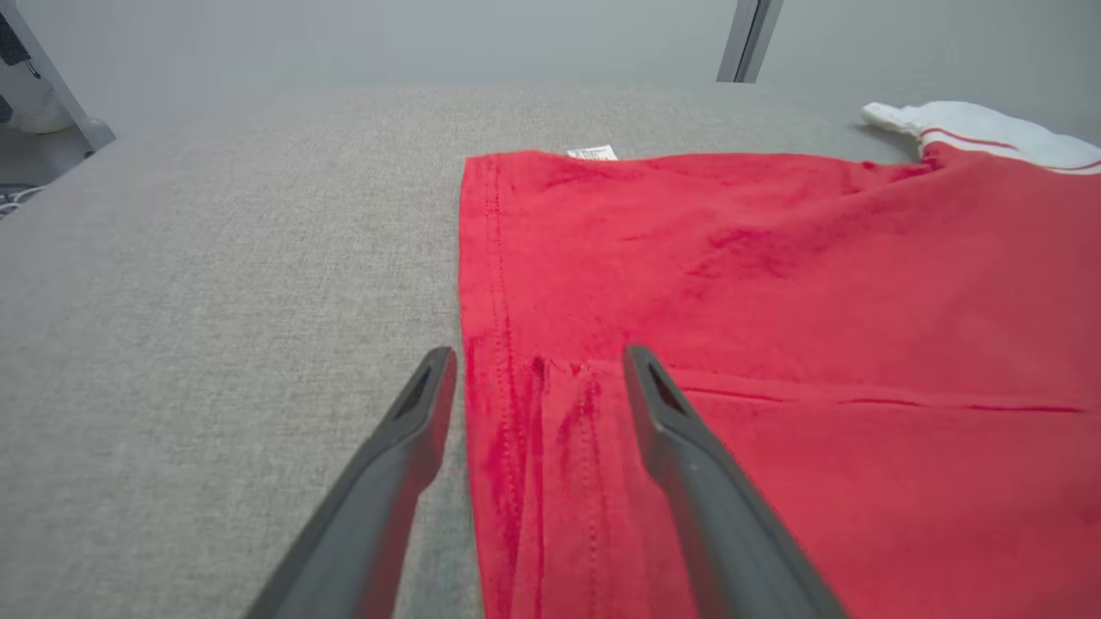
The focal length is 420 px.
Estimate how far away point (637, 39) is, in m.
0.585
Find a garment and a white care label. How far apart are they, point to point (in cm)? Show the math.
Garment: pixel (858, 299), depth: about 16.7 cm
White care label: pixel (602, 153), depth: about 23.7 cm
Offset across the image: about 12.8 cm
Depth offset = 23.7 - 16.7 = 7.0 cm
Distance = sqrt(offset across the image^2 + depth offset^2) = sqrt(12.8^2 + 7.0^2) = 14.6 cm
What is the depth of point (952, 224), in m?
0.193
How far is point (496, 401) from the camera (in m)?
0.134
